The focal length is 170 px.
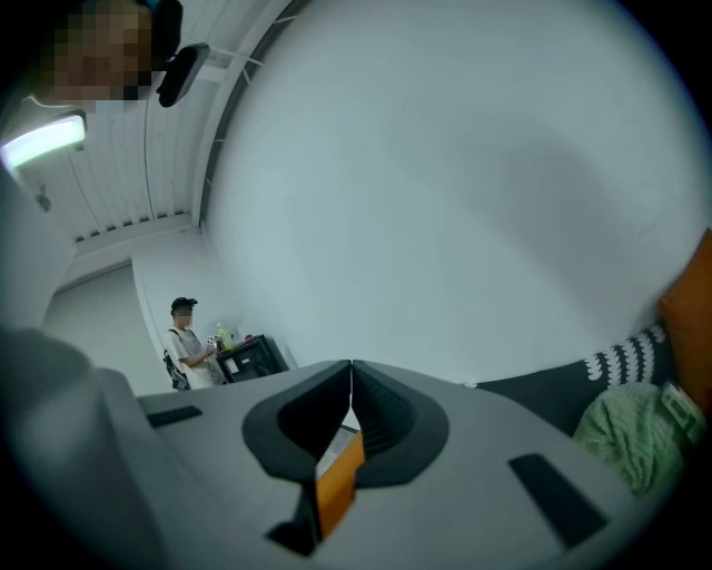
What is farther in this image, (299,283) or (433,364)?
(299,283)

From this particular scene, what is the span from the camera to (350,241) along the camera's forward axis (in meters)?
0.573

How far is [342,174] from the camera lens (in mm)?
514

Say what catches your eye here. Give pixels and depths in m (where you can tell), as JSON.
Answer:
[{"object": "person", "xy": [184, 340]}, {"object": "black cabinet", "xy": [250, 360], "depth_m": 0.969}]

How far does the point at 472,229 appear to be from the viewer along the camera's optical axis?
35.7 centimetres

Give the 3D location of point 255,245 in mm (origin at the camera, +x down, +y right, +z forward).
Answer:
(-229, -658, 998)

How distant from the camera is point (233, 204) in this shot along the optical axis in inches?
42.54

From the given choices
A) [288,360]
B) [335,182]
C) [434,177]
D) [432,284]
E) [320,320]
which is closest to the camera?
[434,177]

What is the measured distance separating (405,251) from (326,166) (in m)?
0.419

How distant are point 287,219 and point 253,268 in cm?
59.4

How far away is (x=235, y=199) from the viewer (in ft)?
3.423

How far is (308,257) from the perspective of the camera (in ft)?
2.375

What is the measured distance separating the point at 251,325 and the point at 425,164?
5.995 feet

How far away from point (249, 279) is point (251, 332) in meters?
0.722

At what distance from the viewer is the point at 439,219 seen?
15.57 inches

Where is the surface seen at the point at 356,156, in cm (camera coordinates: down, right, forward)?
(-39.6, 0.3, 46.6)

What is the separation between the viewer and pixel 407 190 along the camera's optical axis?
0.419 meters

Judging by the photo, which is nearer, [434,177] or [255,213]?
[434,177]
